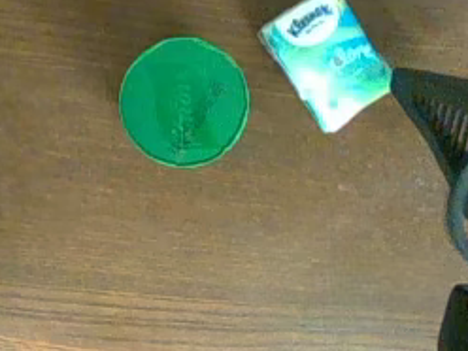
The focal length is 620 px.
Operator: A person stands in front of the camera, facing it. Which of their hands, right or left, is farther from the teal packet at (x=316, y=40)?
Robot: Right.
Operator: Assuming the lens faces south, is the teal packet at (x=316, y=40) west or east of the green-lidded jar?
Robot: West.
Operator: With scissors working down from the picture's top, which of the green-lidded jar or the teal packet at (x=316, y=40) do they reach first?
Robot: The teal packet.
Operator: If the picture loses rows of pixels from its bottom, does the teal packet at (x=316, y=40) outlast the green-lidded jar?
Robot: Yes.
